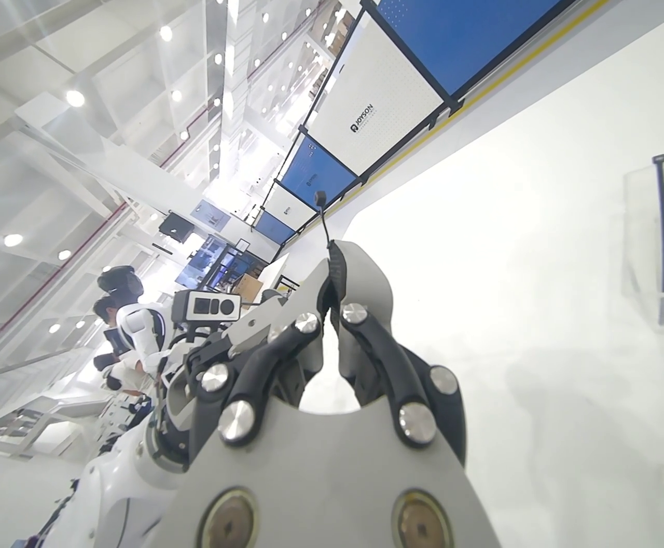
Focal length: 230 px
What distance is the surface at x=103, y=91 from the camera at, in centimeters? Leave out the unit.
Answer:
311.0
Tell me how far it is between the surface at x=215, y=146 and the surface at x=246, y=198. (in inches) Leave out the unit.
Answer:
50.3
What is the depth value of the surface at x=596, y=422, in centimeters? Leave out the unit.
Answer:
13.5
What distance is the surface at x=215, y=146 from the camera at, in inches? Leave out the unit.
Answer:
205.6
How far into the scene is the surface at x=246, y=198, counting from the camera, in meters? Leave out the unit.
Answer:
5.593
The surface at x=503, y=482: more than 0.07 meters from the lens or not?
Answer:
Yes
